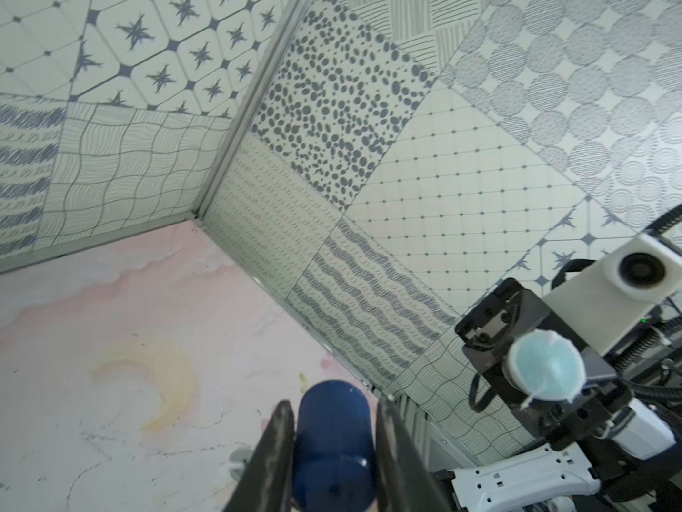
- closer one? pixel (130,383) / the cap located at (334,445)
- I'd say the cap located at (334,445).
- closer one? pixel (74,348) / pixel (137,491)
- I'd say pixel (137,491).
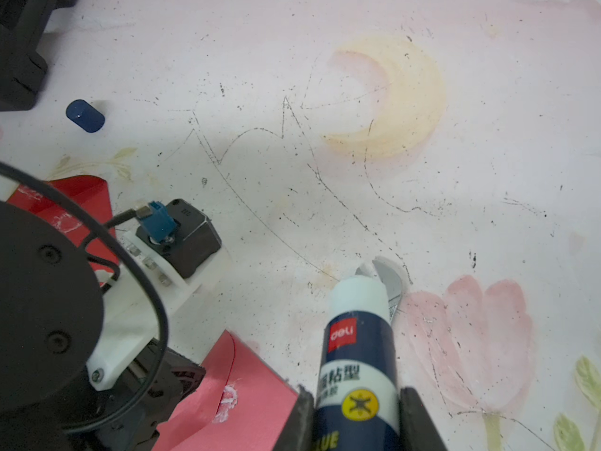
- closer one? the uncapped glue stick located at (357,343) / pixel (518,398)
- I'd say the uncapped glue stick located at (357,343).
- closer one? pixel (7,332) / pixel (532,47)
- I'd say pixel (7,332).
